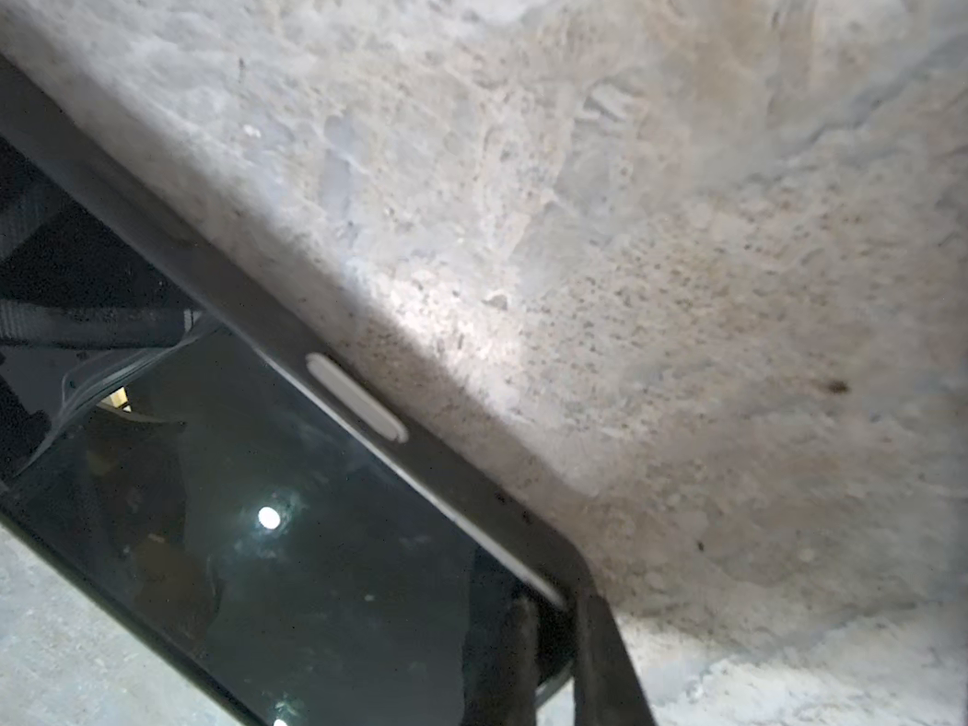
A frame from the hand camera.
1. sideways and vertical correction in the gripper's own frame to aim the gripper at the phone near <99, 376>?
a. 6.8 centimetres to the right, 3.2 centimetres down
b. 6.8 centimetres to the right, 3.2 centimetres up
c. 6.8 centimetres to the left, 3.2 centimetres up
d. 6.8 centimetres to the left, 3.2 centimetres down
c.
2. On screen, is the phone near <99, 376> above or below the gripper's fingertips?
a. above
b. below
a.
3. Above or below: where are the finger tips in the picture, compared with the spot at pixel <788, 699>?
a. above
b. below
a.
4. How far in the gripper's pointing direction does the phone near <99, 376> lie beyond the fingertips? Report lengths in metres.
0.020 metres.
